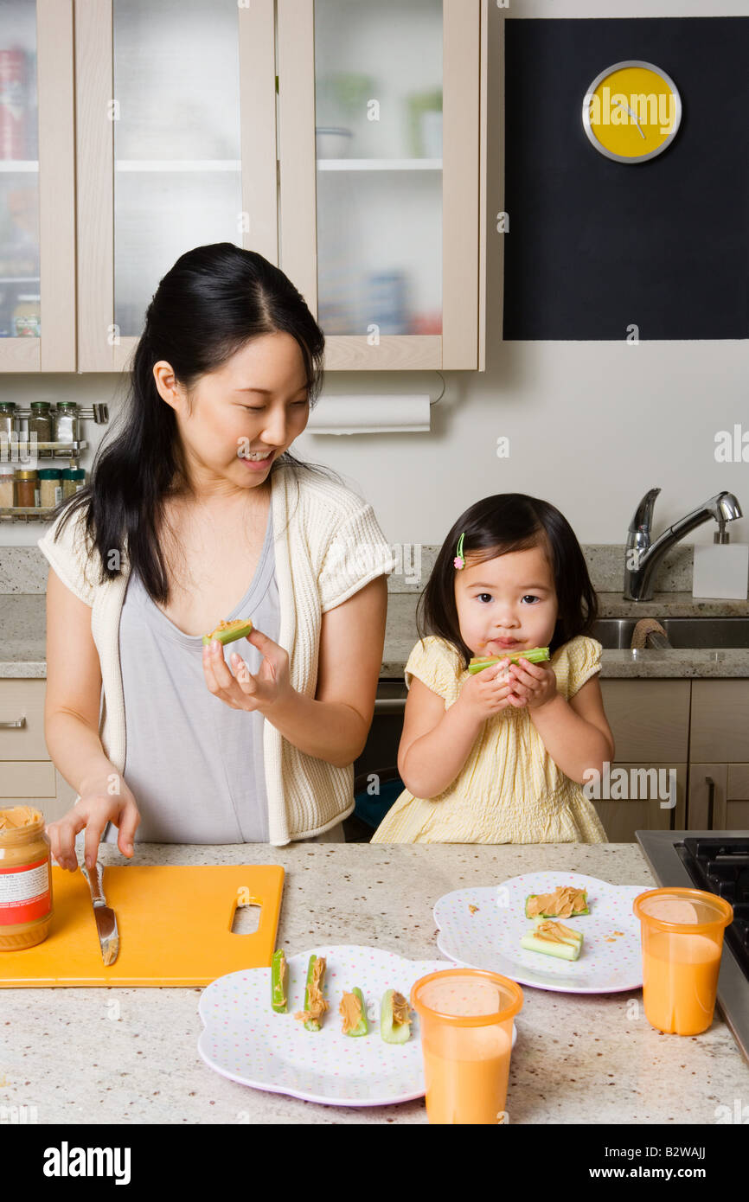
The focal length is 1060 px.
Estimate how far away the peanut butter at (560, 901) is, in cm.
100.2
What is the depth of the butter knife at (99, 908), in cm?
98.0
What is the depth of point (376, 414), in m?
2.56
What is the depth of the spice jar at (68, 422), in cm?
267.6
